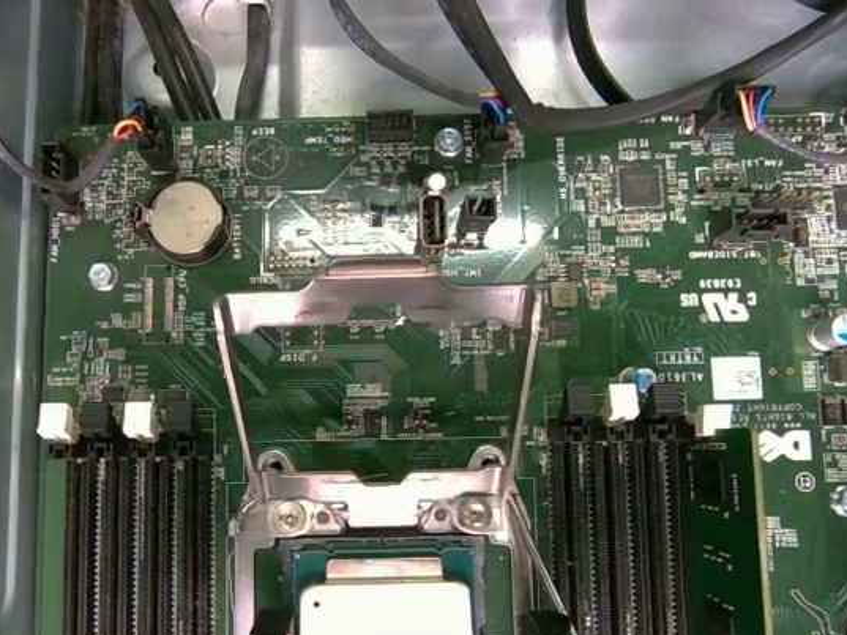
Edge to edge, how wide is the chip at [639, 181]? Width-wise, the chip at [639, 181] comes in at 1.1 centimetres.
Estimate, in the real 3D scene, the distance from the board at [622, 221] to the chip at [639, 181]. The real-world distance between the board at [622, 221] and the chip at [639, 181] is approximately 1.2 centimetres.
